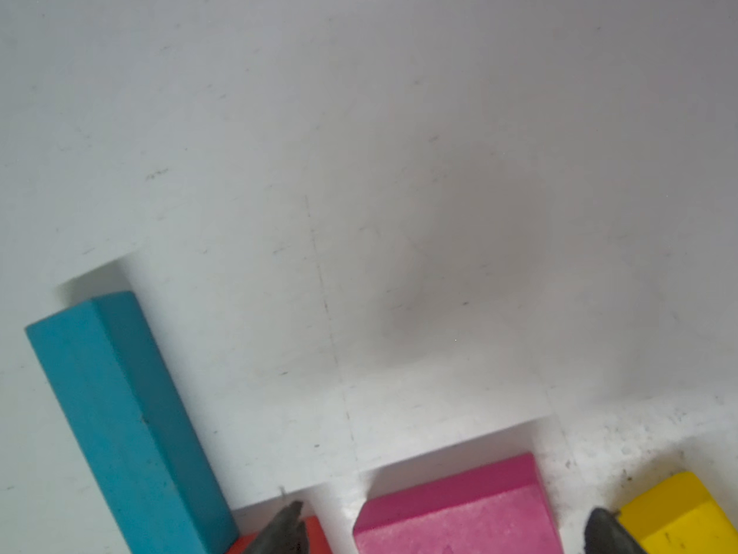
Query: Calculate the distance from the surface at (569,414) to the magenta block at (458,535). Use metres.
Result: 0.05 m
Query: Calculate the distance from the surface at (97,420) to the surface at (168,7). Use metres.
Result: 0.12 m
Query: Calculate the distance from the surface at (327,287) to the surface at (323,453). Use metres.
Result: 0.05 m
Query: Calculate the distance from the surface at (650,233) to the surface at (305,469). Use metres.
Result: 0.13 m
Query: Taking 0.18 m as the threshold, is the surface at (327,287) beyond it from the camera? Write 1 for yes and 0 for no.
Result: 0
Query: Which is nearer to us in this shot, the surface at (168,7) or the surface at (650,233)?
Result: the surface at (650,233)
Query: Distance of the magenta block at (458,535) from the lens? Use metres.
Result: 0.11 m
Query: Is the surface at (305,469) nearer the camera than the surface at (569,414) is? Write 1 for yes and 0 for no.
Result: 0
